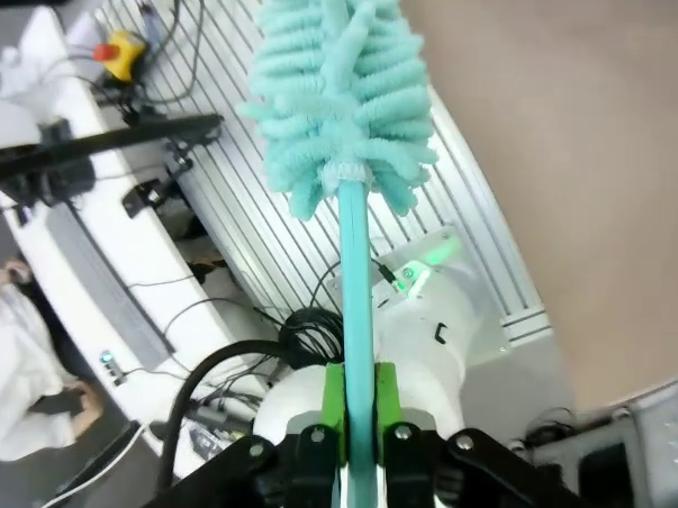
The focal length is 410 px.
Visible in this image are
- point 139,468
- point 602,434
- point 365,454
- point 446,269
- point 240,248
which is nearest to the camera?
point 365,454

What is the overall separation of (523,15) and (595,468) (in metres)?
1.840

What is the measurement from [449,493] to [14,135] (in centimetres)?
77.2

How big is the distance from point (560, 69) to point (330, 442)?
0.408 m

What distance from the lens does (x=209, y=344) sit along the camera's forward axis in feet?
2.608

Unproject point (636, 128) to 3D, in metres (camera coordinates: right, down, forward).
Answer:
(0.303, -0.130, 0.325)

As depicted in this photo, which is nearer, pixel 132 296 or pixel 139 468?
pixel 132 296

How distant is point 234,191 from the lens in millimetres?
761

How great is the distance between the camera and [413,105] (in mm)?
129

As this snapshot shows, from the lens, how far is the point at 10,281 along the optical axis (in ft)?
3.155

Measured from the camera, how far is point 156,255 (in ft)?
2.480

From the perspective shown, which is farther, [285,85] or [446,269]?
[446,269]

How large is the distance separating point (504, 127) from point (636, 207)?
6.66 inches

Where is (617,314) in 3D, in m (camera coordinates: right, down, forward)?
(0.329, 0.067, 0.402)

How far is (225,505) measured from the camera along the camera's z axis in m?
0.081

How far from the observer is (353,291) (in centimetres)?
12.8

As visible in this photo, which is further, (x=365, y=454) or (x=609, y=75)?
(x=609, y=75)

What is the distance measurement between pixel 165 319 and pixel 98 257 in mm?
220

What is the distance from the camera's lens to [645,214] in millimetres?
350

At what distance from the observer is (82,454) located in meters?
0.970

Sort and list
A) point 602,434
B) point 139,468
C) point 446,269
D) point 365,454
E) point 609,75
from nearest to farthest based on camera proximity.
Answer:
point 365,454 → point 609,75 → point 446,269 → point 139,468 → point 602,434

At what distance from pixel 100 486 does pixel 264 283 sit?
84.7 centimetres

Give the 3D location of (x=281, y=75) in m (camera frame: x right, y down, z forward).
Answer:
(-0.020, -0.063, 0.136)
